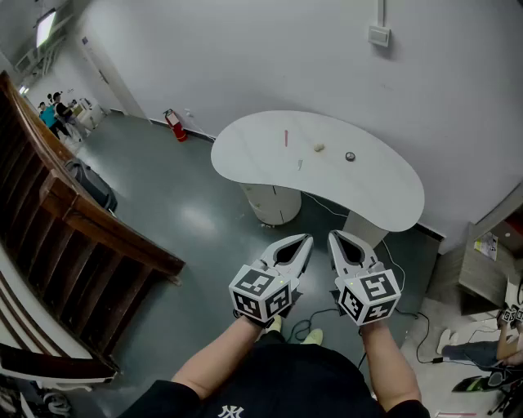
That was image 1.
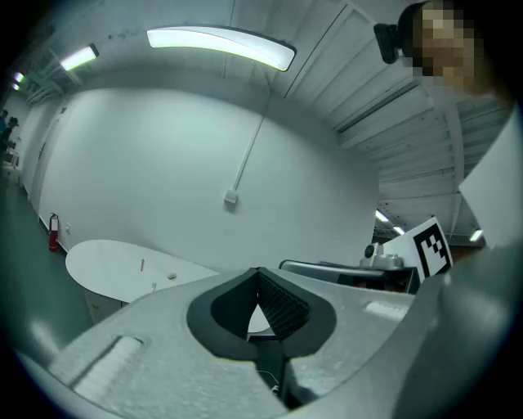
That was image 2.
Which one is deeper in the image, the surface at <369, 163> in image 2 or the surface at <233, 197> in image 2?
the surface at <369, 163> in image 2
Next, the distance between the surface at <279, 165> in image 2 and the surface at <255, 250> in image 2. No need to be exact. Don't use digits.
thirty-one inches
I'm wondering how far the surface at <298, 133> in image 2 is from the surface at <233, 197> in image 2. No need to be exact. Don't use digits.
thirty-eight inches
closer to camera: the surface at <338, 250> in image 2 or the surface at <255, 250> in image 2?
the surface at <255, 250> in image 2
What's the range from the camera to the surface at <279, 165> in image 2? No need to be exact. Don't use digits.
forty-two inches
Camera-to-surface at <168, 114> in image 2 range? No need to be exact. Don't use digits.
thirty-two inches
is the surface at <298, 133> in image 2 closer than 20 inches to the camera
no
